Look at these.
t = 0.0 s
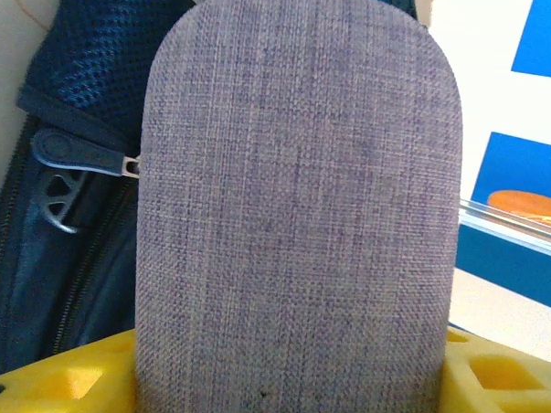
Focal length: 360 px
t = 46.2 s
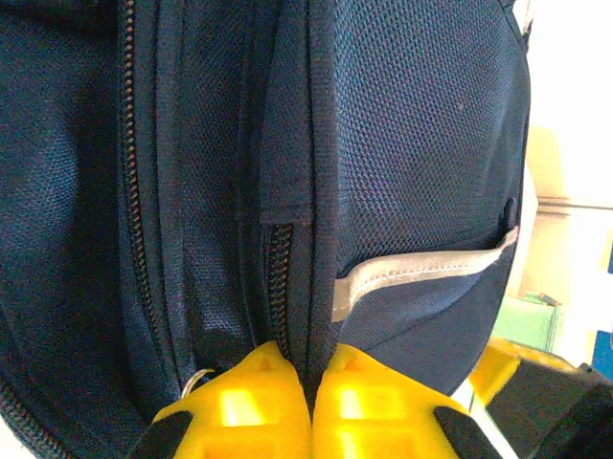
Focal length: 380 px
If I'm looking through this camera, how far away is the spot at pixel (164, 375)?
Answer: approximately 10.9 cm
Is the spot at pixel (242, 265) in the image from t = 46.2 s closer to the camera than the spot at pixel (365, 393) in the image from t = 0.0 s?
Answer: no
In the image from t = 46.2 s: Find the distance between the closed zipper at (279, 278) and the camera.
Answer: approximately 8.5 cm
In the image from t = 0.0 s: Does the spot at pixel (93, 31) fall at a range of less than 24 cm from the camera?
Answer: yes
